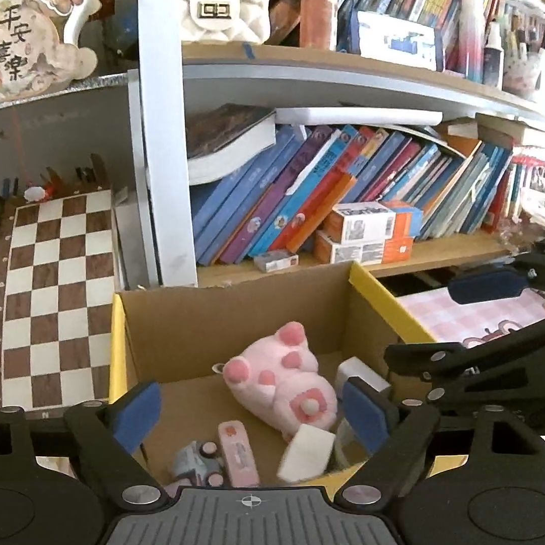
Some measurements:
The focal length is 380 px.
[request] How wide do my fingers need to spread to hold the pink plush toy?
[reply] approximately 7.1 cm
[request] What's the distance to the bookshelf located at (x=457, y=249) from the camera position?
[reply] approximately 59.7 cm
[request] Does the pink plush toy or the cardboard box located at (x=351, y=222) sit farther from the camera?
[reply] the cardboard box
